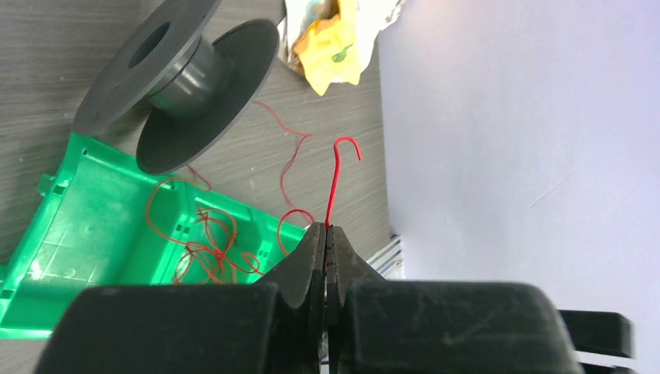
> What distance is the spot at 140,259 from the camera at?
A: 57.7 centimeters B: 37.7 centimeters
B
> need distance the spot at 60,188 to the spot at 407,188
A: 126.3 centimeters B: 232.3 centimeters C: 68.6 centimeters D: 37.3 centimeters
C
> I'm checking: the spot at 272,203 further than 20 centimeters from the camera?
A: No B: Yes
B
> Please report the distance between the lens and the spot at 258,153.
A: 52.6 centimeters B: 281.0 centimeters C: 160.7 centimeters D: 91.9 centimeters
A
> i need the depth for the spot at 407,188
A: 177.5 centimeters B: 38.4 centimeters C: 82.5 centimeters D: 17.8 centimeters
C
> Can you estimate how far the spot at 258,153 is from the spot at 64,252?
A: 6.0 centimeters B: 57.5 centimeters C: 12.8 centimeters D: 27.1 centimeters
D
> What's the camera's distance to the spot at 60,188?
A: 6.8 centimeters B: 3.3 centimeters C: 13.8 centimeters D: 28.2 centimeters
D
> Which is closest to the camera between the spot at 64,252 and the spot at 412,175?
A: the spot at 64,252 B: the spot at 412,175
A
